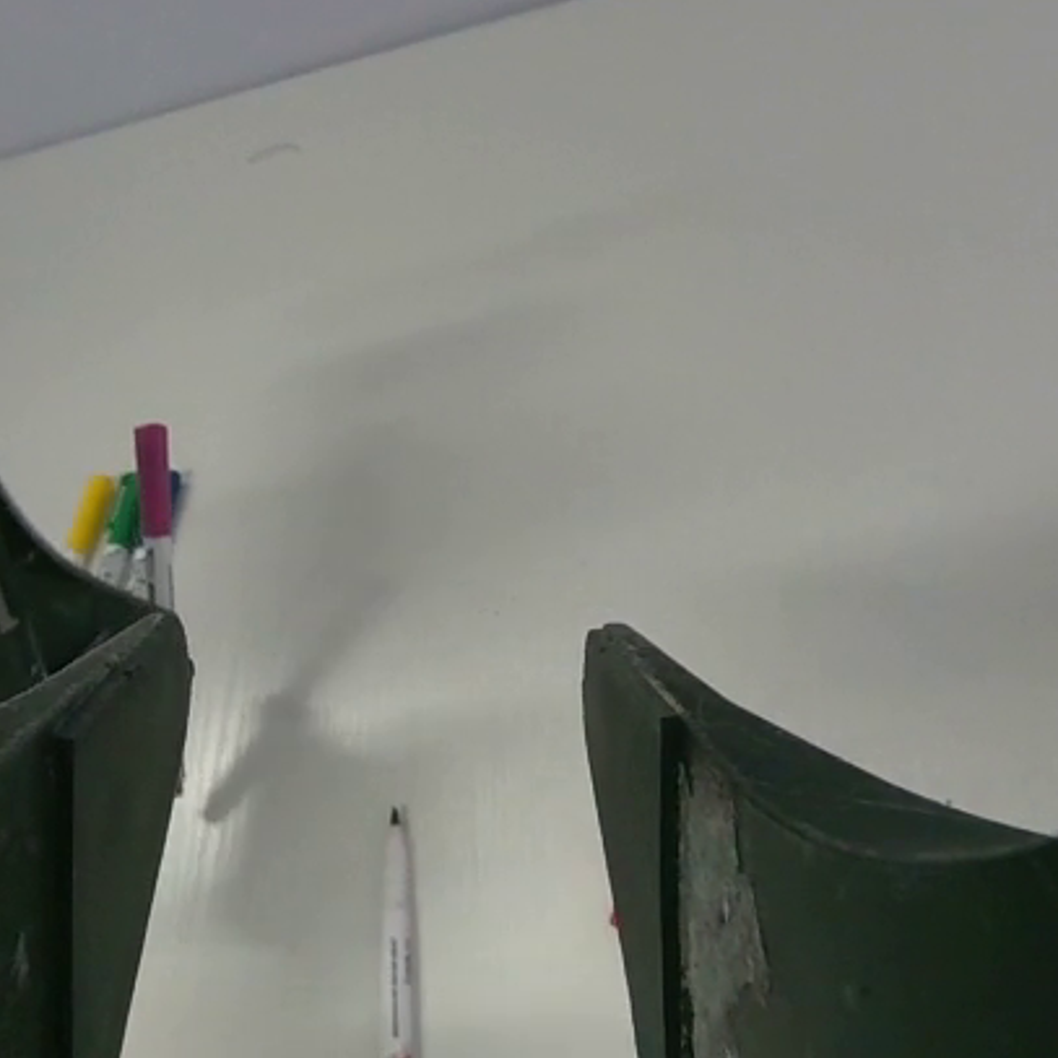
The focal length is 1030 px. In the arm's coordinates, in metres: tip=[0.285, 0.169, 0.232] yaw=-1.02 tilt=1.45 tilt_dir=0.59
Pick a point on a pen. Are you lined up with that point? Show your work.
Pen: pixel (396, 864)
Spot straight below the gripper: (659, 922)
Error right in the picture ~ -0.089 m
Error up in the picture ~ 0.025 m
Picture right, in the arm's axes = (cos(yaw), sin(yaw)) = (cos(-1.02), sin(-1.02)) = (0.523, -0.852)
Picture up, in the arm's axes = (-sin(yaw), cos(yaw)) = (0.852, 0.523)
Move = error right * picture right + error up * picture up = -0.089 * (0.523, -0.852) + 0.025 * (0.852, 0.523) = (-0.025, 0.089) m
New position = tip + move = (0.285, 0.169) + (-0.025, 0.089) = (0.260, 0.258) m
Length of the move = sqrt((-0.025)**2 + 0.089**2) = 0.092 m
Lined up (within 0.02 m)? 0.092 >= 0.02, so no
